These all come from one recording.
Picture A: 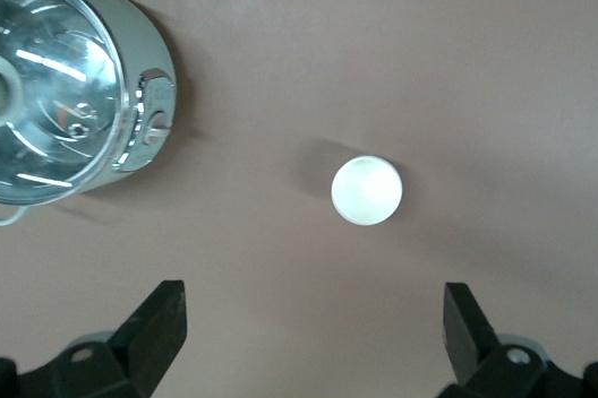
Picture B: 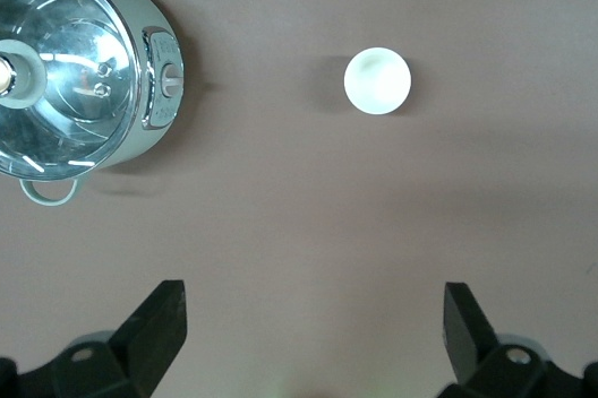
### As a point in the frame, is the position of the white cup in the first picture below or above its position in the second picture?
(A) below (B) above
A

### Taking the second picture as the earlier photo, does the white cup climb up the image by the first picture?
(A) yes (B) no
B

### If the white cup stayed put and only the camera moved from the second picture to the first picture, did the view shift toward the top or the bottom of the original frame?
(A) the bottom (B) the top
B

